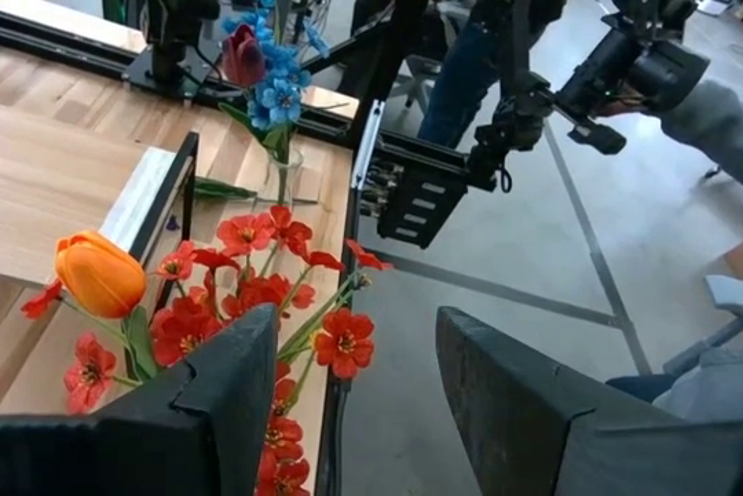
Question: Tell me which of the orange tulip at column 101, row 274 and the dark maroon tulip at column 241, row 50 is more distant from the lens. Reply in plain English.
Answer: Of the two, the orange tulip at column 101, row 274 and the dark maroon tulip at column 241, row 50, the farther is the dark maroon tulip.

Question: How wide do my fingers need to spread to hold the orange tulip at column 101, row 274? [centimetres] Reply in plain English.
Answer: To fit around the orange tulip at column 101, row 274, the fingers should spread 3.0cm.

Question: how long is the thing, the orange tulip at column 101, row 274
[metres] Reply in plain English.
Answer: In the real world, the longest dimension of the orange tulip at column 101, row 274 is about 0.043m.

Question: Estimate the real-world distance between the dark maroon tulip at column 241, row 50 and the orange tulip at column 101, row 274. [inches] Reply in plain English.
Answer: As the crow flies, the dark maroon tulip at column 241, row 50 to the orange tulip at column 101, row 274 is 9.8in.

